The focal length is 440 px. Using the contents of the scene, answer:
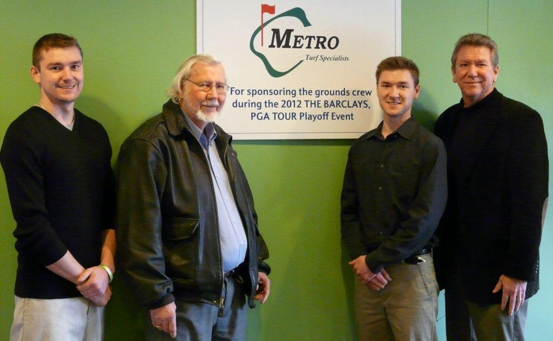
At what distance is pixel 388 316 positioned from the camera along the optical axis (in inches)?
78.7

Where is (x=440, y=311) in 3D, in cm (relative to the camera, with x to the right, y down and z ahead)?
(90, 77, 242)

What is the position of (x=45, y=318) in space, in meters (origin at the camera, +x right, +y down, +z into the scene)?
(-0.83, 0.53, 1.60)

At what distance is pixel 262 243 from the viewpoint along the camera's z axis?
6.69 feet

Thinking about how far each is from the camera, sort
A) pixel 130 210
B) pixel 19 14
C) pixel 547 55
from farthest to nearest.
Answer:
pixel 547 55, pixel 19 14, pixel 130 210

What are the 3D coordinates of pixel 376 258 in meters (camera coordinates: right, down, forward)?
(0.42, 0.37, 1.89)

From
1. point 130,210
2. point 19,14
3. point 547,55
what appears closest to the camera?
point 130,210

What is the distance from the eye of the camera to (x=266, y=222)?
2258 millimetres

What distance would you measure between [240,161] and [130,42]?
763mm

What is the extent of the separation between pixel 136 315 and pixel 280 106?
1234 millimetres

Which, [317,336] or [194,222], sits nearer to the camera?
[194,222]

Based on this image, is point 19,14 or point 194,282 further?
point 19,14

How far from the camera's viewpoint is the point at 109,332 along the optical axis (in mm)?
2102

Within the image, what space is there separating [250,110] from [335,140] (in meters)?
0.47

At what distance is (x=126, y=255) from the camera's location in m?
1.55

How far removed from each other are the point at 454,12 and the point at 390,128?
2.78 feet

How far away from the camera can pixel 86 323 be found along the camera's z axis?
175 centimetres

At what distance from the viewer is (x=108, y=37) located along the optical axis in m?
2.06

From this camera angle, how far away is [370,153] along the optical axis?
6.75 ft

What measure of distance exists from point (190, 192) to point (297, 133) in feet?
2.59

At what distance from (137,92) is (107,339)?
3.88 ft

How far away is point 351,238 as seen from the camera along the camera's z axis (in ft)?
6.82

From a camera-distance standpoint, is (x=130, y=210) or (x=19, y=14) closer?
(x=130, y=210)
